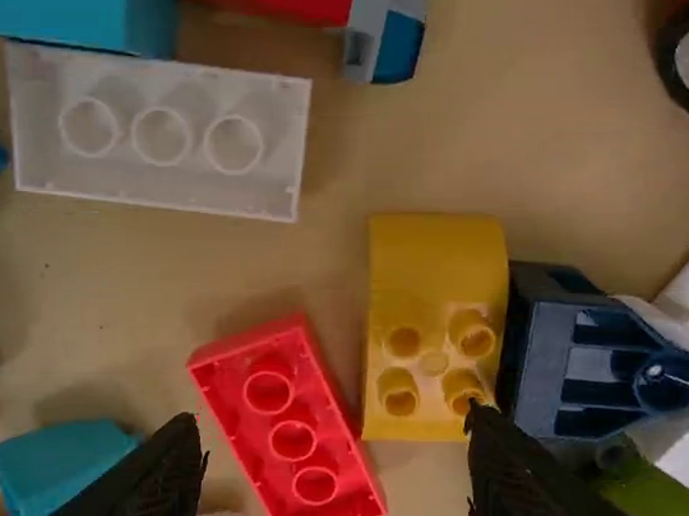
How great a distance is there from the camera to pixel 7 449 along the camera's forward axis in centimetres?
13.5

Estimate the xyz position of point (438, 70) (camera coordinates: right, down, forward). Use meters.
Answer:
(0.022, -0.045, 0.119)

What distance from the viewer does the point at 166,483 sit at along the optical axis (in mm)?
75

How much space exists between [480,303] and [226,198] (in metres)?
0.064

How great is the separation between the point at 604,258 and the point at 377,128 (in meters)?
0.070

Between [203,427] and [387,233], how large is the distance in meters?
0.082

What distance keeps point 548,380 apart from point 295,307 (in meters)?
0.065

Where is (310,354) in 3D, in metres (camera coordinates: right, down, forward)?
(-0.009, 0.024, 0.125)

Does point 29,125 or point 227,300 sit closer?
point 29,125

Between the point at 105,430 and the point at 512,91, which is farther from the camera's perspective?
the point at 105,430

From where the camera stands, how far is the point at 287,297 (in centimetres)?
13.6

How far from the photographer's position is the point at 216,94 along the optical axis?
0.107 metres

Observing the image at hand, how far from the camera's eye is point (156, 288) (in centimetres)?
13.4

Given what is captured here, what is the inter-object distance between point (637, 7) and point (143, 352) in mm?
153

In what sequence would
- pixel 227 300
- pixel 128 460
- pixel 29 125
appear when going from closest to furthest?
pixel 128 460 → pixel 29 125 → pixel 227 300

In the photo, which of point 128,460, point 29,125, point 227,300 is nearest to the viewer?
point 128,460

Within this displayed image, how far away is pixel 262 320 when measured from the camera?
0.137m

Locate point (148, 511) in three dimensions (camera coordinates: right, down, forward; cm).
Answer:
(-2.8, 3.6, 6.9)

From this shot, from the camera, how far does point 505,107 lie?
0.400 ft

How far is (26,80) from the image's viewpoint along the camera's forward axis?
105 millimetres

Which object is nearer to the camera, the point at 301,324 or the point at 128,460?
the point at 128,460

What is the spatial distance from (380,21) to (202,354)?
0.091 metres

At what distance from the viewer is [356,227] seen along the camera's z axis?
130 millimetres
